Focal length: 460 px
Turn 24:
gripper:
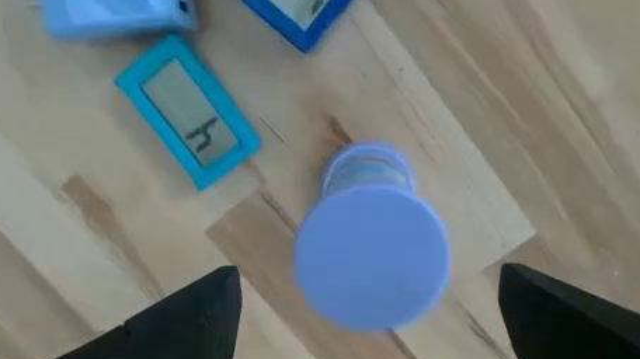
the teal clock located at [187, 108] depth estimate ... 21.0 centimetres
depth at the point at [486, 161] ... 21.4 centimetres
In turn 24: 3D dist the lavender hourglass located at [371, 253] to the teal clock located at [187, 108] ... 12.5 centimetres
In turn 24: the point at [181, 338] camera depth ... 7.2 centimetres
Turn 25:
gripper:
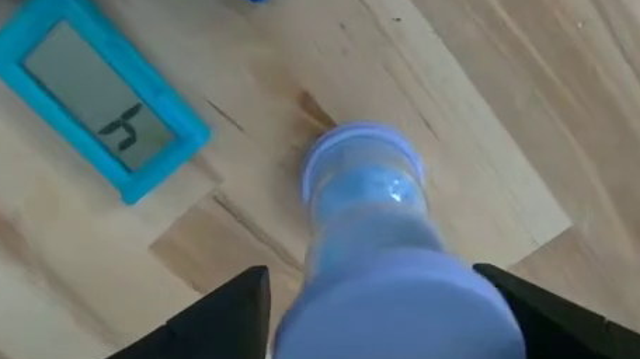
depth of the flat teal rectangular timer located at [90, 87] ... 14.7 centimetres
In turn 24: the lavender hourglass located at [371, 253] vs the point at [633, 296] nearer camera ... The lavender hourglass located at [371, 253]
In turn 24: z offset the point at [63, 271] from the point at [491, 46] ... 4.1 centimetres
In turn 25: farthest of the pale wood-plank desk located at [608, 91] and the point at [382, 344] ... The pale wood-plank desk located at [608, 91]
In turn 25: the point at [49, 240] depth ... 17.8 centimetres
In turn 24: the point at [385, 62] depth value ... 20.9 centimetres
